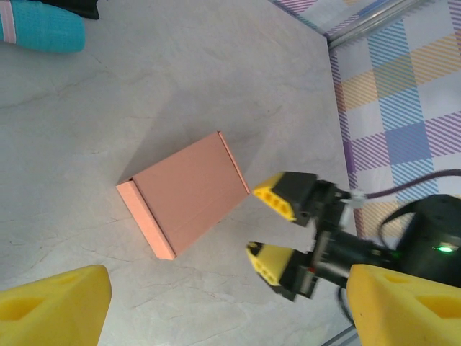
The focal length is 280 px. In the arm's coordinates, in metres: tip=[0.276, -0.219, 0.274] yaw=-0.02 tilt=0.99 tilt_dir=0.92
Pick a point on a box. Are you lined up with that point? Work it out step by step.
Box: pixel (178, 197)
Where the gripper would land if lowered straight down: (53, 266)
Gap right in the image: about 0.108 m
Gap up in the image: about 0.075 m
Image right, in the arm's axes = (cos(yaw), sin(yaw)) = (cos(-0.02), sin(-0.02)) = (1.000, -0.020)
Image up, in the arm's axes = (-sin(yaw), cos(yaw)) = (0.020, 1.000)
Move = gap right * image right + gap up * image up = 0.108 * (1.000, -0.020) + 0.075 * (0.020, 1.000) = (0.110, 0.073) m
New position = tip + move = (0.276, -0.219) + (0.110, 0.073) = (0.386, -0.146) m
Length of the move = sqrt(0.110^2 + 0.073^2) = 0.132 m
Lined up (within 0.02 m)? 0.132 >= 0.02, so no
